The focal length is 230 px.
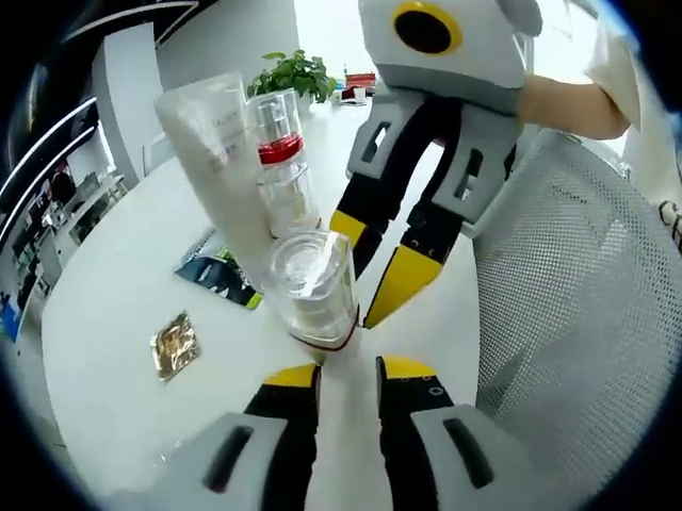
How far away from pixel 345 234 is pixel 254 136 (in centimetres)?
8.5

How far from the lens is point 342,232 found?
11.2 centimetres

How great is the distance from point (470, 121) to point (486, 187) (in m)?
0.035

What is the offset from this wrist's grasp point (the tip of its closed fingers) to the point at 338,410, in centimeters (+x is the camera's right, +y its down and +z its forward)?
(-0.3, 6.1, 0.9)

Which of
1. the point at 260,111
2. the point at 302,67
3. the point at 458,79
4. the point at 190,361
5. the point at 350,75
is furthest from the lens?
the point at 350,75

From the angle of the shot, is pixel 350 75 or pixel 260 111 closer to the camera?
pixel 260 111

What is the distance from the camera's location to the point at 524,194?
0.563ft

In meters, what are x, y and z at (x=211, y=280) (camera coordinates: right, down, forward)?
(-0.154, 0.030, 0.226)

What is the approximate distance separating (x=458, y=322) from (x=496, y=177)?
0.136 meters

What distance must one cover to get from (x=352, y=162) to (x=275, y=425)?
0.395 feet

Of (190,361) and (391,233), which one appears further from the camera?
(391,233)

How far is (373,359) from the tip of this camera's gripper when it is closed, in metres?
0.052

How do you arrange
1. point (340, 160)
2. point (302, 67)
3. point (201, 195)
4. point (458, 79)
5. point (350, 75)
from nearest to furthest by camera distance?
point (458, 79) → point (201, 195) → point (340, 160) → point (302, 67) → point (350, 75)

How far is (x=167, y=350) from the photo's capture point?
0.535ft

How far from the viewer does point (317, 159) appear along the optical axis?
0.433 m

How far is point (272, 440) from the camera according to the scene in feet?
0.149

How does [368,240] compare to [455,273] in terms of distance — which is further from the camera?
[455,273]

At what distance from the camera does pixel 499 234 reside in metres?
0.206

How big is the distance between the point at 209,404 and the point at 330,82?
1090 millimetres

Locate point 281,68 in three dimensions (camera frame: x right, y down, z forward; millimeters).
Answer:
(-254, -743, 641)

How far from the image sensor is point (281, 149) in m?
0.136

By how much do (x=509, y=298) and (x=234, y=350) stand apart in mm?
258

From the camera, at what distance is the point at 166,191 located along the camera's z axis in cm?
46.1

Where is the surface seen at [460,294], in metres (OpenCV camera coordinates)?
(0.109, 0.037, 0.191)

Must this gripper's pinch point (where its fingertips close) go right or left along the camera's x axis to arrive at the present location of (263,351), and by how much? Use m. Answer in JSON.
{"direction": "left", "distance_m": 0.066}

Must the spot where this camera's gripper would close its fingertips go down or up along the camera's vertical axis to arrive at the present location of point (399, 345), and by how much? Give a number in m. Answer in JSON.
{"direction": "down", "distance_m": 0.021}

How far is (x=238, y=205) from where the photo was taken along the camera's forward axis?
0.115 metres
